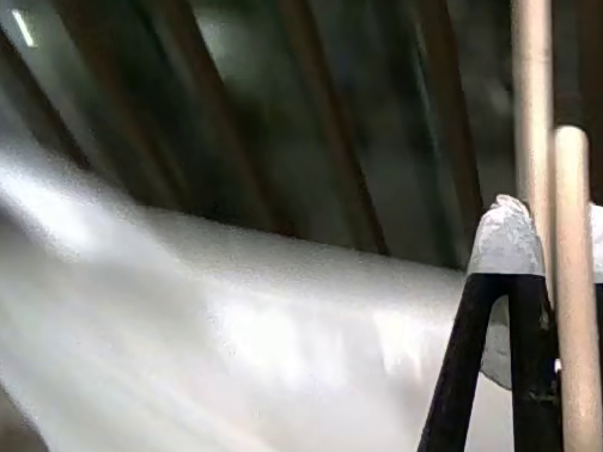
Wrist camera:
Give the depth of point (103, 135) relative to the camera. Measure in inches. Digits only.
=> 38.5
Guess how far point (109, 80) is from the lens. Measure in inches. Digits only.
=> 35.0
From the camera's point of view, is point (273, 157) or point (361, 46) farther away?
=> point (273, 157)
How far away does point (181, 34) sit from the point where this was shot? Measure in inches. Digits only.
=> 30.8
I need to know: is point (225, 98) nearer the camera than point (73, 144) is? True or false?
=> True
